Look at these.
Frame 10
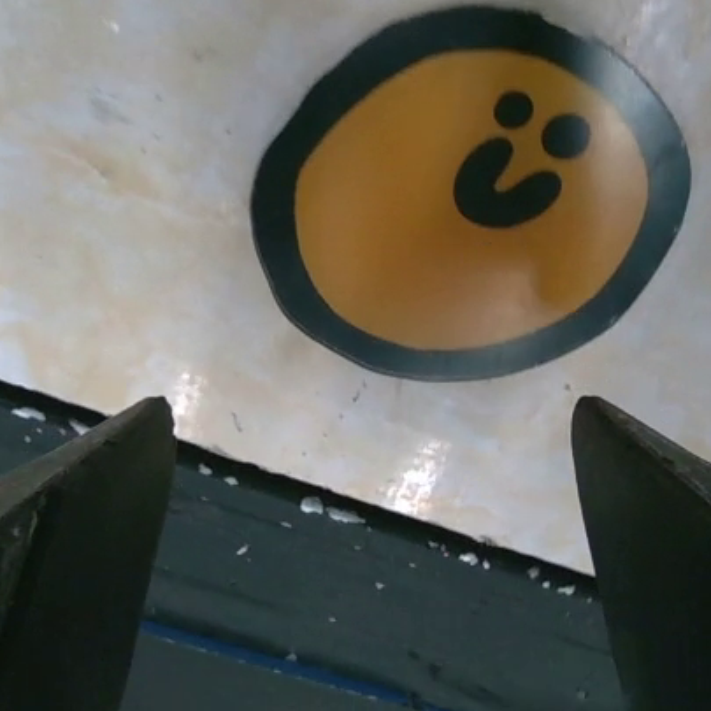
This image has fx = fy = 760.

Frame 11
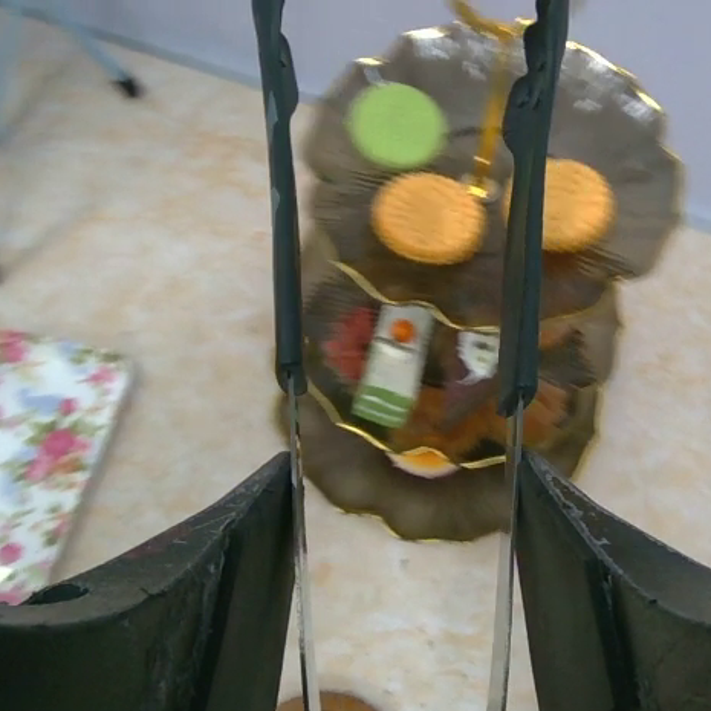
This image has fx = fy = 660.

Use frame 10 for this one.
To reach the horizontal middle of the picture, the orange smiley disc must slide left.
